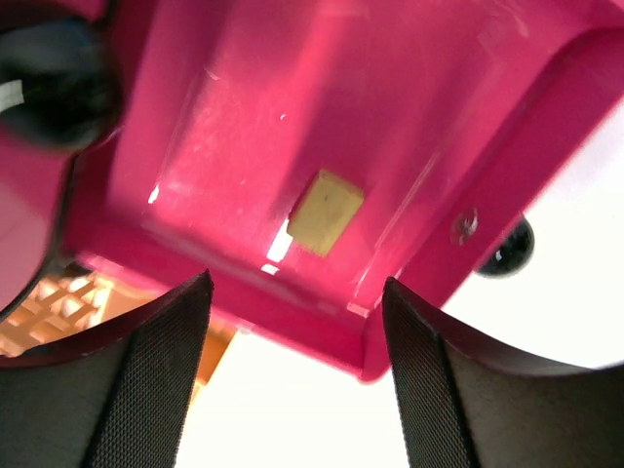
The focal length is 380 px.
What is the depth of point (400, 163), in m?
0.167
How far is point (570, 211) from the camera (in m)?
0.205
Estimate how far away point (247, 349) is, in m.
0.295
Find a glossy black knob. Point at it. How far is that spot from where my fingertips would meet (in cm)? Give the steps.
Where the fingertips would meet: at (295, 281), depth ~ 14.9 cm
Glossy black knob: at (55, 62), depth ~ 7.7 cm
Forward = object depth - fingertip depth = 7.7 - 14.9 = -7.2 cm
Right of the fingertips ~ -4.6 cm
Down from the fingertips ~ -5.3 cm
Total distance = sqrt(forward**2 + right**2 + down**2) = sqrt((-7.2)**2 + (-4.6)**2 + (-5.3)**2) = 10.1 cm
